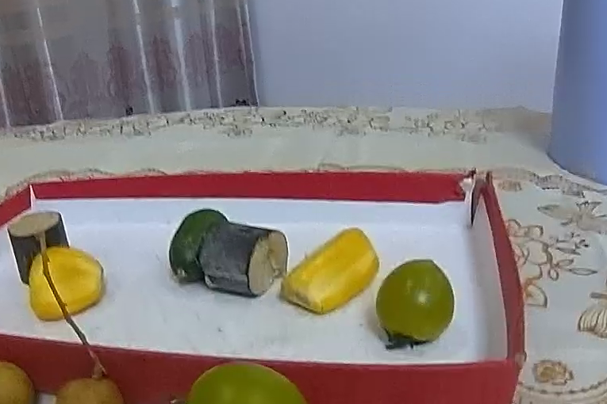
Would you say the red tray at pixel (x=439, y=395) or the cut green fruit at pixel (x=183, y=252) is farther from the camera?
The cut green fruit
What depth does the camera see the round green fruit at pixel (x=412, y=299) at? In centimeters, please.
Approx. 24.4 cm
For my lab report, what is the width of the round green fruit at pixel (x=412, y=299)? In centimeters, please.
Approx. 3.5 cm
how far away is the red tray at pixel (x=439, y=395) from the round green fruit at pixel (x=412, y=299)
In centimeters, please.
Approx. 5.9 cm
